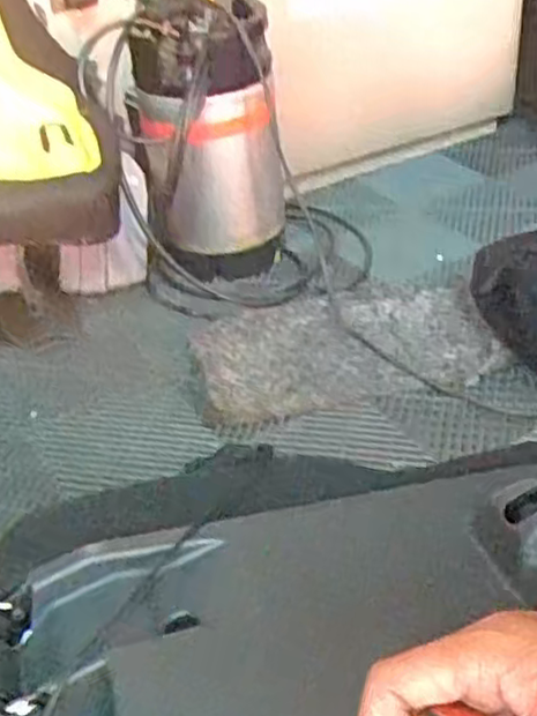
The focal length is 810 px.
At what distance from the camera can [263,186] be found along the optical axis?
1288mm

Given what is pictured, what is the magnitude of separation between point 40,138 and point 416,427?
22.22 inches

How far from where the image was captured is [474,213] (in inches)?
56.26

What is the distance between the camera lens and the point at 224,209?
127.2 cm

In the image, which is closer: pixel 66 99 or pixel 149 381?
pixel 66 99

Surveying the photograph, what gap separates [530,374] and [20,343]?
2.281 ft

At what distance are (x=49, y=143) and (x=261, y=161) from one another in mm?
386

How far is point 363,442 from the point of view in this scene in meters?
1.020

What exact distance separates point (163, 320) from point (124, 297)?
0.494ft

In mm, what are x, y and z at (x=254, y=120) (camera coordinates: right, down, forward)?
(-19, -343, 1201)

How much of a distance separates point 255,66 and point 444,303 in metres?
0.428

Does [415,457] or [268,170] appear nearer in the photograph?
[415,457]

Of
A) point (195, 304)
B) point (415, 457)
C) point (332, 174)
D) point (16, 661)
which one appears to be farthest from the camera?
point (332, 174)

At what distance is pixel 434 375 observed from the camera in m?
1.067

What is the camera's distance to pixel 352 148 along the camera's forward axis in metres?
2.349

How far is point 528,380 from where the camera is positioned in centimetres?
104.6

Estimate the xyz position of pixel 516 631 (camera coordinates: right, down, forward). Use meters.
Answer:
(0.089, 0.097, 0.282)

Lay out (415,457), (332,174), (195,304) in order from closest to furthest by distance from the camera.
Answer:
(415,457)
(195,304)
(332,174)

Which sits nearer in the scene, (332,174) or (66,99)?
(66,99)

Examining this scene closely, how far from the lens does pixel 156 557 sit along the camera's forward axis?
18.69 inches

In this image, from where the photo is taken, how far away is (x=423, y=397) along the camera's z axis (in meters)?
1.047

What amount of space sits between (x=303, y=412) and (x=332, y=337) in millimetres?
148

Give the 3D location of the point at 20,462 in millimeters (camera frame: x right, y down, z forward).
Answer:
(-299, 126, 987)
